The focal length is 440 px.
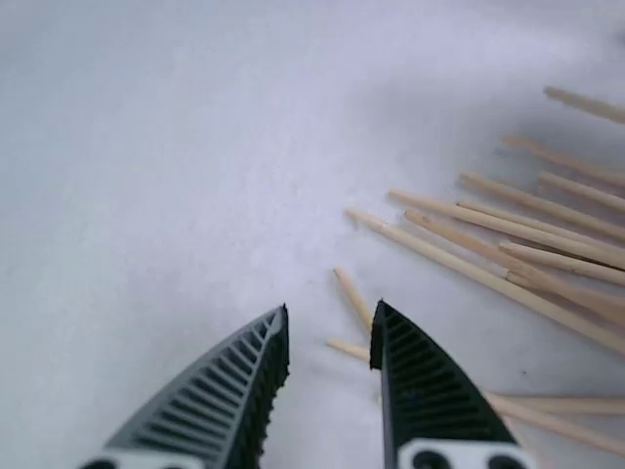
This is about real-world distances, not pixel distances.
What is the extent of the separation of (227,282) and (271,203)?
4.3 centimetres

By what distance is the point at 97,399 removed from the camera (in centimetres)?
18.8

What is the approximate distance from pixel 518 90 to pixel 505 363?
12.8 centimetres

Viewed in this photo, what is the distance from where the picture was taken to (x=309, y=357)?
17.7 cm

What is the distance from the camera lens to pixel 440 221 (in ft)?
0.63

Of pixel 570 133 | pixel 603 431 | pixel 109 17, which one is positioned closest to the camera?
pixel 603 431

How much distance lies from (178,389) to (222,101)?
0.610 ft

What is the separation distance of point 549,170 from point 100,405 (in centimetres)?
21.4

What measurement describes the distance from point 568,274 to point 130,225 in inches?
7.78

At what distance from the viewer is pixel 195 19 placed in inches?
11.32

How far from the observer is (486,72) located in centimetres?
22.0

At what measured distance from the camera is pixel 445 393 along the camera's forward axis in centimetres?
9.7

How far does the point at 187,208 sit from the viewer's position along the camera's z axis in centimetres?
22.1

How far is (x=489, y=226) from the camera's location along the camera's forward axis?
185mm

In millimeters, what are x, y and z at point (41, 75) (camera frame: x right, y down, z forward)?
(-174, -102, 296)

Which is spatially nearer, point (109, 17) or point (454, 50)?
point (454, 50)

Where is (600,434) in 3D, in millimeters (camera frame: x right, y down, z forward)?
(97, 67, 144)

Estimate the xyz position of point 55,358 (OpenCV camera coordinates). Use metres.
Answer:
(-0.112, 0.058, 0.202)

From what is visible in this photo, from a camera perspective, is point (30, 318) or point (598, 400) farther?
point (30, 318)

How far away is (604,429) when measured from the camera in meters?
0.15

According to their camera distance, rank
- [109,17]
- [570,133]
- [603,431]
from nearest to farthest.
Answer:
[603,431]
[570,133]
[109,17]

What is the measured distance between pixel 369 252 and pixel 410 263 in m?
0.02

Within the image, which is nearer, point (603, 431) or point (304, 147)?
point (603, 431)
